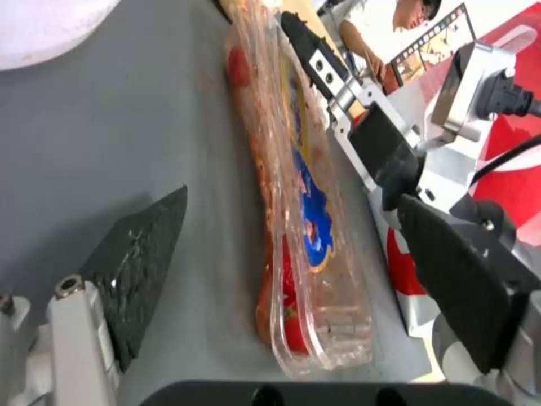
Operator: Which has the larger depth value, point (141, 242) or point (377, 207)?
Robot: point (377, 207)
Operator: Which has the larger depth value, point (165, 188) or point (445, 148)?
Robot: point (445, 148)
Operator: Which has the larger depth value, point (451, 272) or point (249, 157)?
Robot: point (249, 157)
